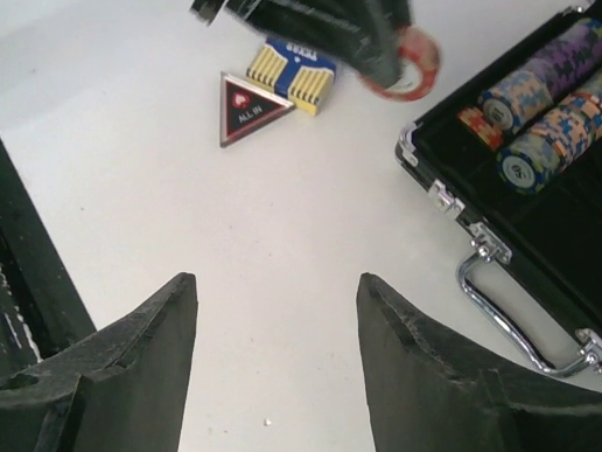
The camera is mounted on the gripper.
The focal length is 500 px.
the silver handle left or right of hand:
Right.
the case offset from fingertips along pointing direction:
14.1 cm.
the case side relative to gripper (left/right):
Right.
